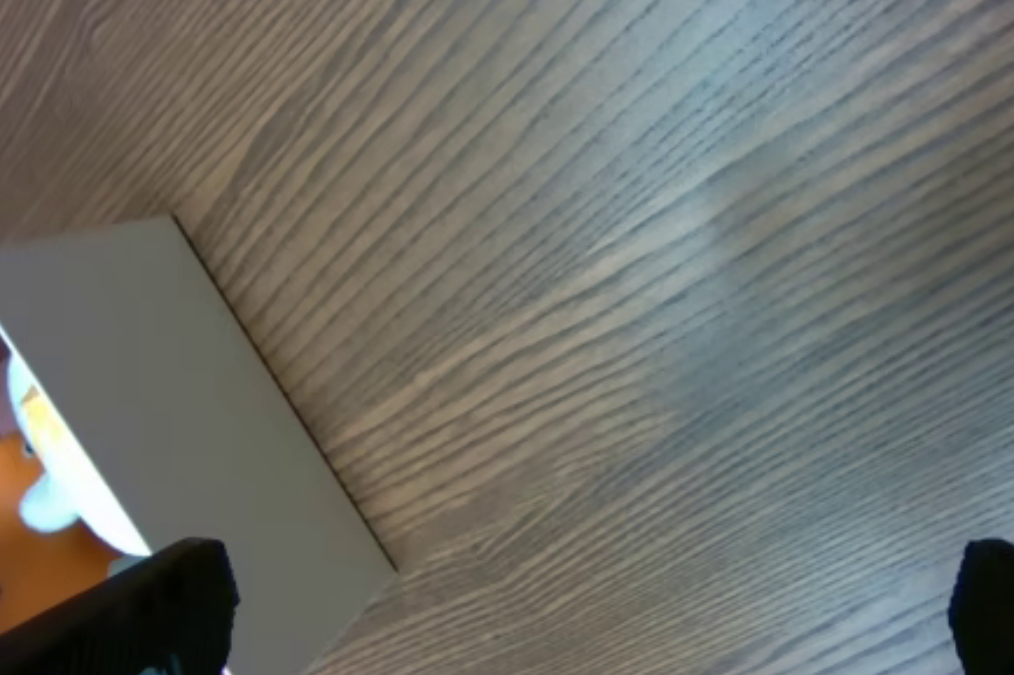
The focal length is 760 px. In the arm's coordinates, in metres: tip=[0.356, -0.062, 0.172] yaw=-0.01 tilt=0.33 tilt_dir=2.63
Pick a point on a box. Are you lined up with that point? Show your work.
Box: at (99, 300)
Going straight down, the gripper lands at: (737, 272)
Error right in the picture ≈ -0.227 m
Error up in the picture ≈ -0.014 m
Picture right, in the arm's axes = (cos(yaw), sin(yaw)) = (cos(-0.01), sin(-0.01)) = (1.000, -0.010)
Picture up, in the arm's axes = (-sin(yaw), cos(yaw)) = (0.010, 1.000)
Move = error right × picture right + error up × picture up = -0.227 × (1.000, -0.010) + (-0.014) × (0.010, 1.000) = (-0.227, -0.012) m
Target = tip + move = (0.356, -0.062) + (-0.227, -0.012) = (0.129, -0.074) m
Length of the move = √((-0.227)² + (-0.012)²) = 0.227 m
Lined up (within 0.02 m)? 0.227 ≥ 0.02, so no
